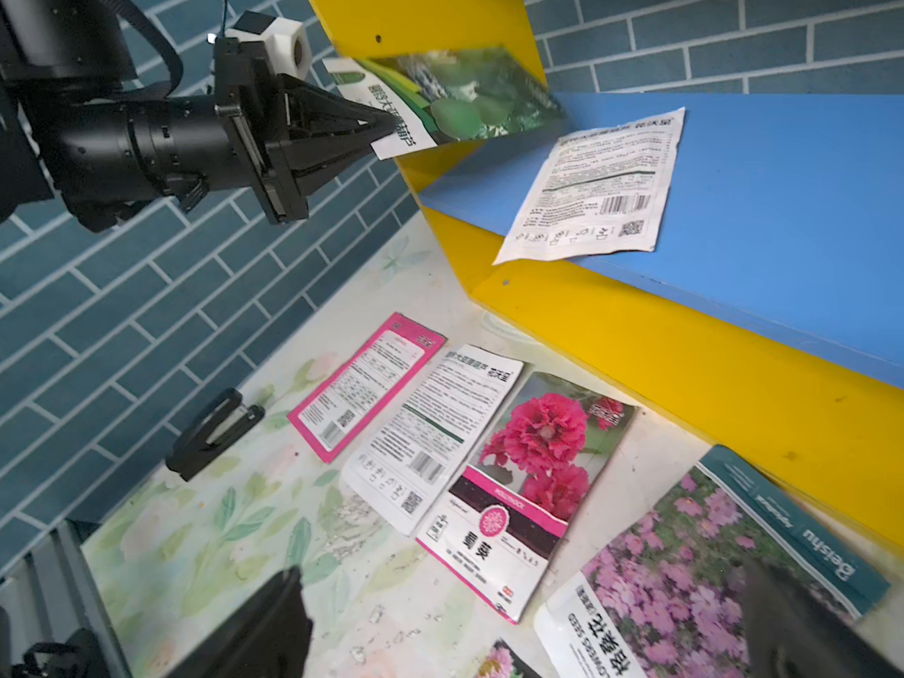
> Work out how far the white seed bag at pixel (603, 188) is from the camera's viewpoint. A rough figure will do.
357 mm
> Tell me how to nudge the arm so it's aiming right at the green seed bag at pixel (458, 94). A rough figure will do.
44 mm left, then 69 mm up
> How far ahead, along the approach direction, is the green seed bag at pixel (458, 94) from the gripper fingers? A rough figure will do.
325 mm
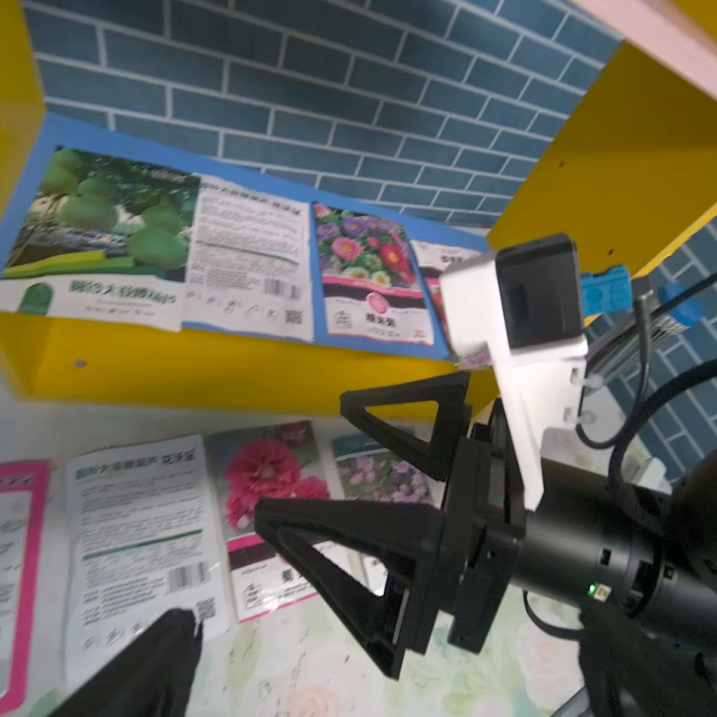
> Work out how far the seed bags at pixel (105, 243) is from the camera's viewpoint. A rough figure will do.
314 mm
> Tell me how to nudge the arm so it's aiming right at the seed bags at pixel (105, 243). A rough figure will do.
220 mm left, then 38 mm up
